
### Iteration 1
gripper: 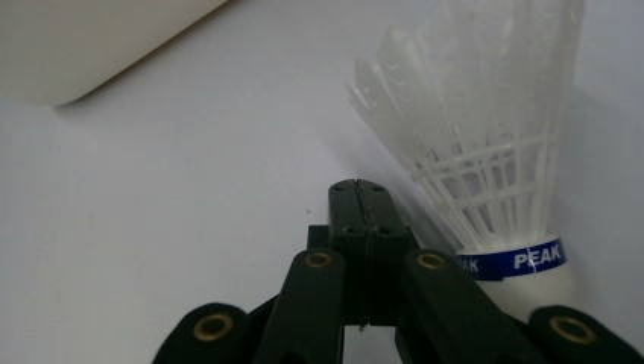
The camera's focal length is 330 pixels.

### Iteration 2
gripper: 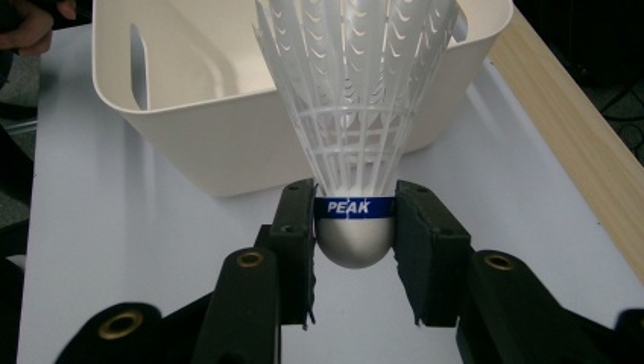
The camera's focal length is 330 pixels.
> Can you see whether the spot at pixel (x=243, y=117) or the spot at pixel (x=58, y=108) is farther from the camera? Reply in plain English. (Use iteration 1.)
The spot at pixel (x=58, y=108) is further away.
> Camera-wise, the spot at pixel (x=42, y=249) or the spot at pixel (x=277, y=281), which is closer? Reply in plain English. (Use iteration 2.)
Looks like the spot at pixel (x=277, y=281).
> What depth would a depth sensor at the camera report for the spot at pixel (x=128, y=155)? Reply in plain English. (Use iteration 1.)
About 6.2 inches from the camera.
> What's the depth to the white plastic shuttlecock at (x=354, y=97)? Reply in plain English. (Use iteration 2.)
The white plastic shuttlecock at (x=354, y=97) sits about 3.2 inches away.
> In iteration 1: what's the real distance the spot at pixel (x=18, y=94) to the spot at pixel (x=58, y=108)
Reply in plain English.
About 1.0 inches.
